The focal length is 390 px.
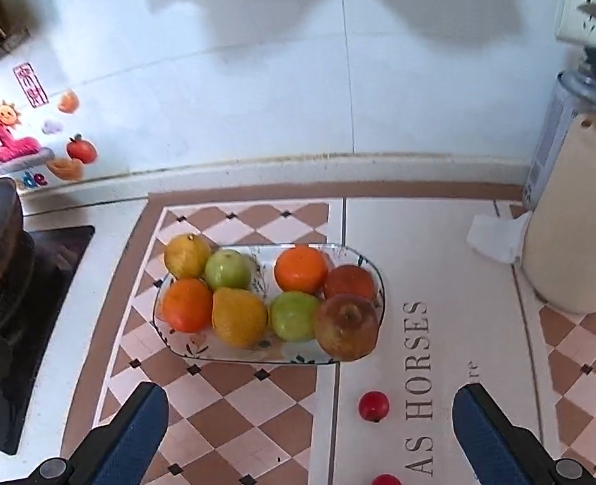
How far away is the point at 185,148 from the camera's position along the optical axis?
1.886ft

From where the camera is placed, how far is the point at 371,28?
1.328ft

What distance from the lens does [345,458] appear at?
0.341 m

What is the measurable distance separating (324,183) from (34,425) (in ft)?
1.820

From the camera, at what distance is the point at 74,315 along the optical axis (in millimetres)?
504

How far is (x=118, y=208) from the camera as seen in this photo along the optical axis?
638 millimetres

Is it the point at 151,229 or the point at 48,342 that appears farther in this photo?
the point at 151,229

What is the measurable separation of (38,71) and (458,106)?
606 millimetres

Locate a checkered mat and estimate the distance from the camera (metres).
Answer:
(248, 444), 0.363 metres

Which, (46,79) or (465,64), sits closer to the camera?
(465,64)

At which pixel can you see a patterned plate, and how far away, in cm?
[378, 273], 44.6 cm

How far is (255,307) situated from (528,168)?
45.4 centimetres

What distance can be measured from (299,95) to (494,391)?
1.412 ft

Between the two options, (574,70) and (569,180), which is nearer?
(569,180)

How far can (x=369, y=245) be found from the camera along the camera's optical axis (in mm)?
506

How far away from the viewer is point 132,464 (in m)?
0.081

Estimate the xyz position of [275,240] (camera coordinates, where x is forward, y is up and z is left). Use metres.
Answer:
(0.534, 0.002, 0.031)

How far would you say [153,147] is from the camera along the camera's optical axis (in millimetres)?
574

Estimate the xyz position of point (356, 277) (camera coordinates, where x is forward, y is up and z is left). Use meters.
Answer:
(0.408, -0.037, -0.061)
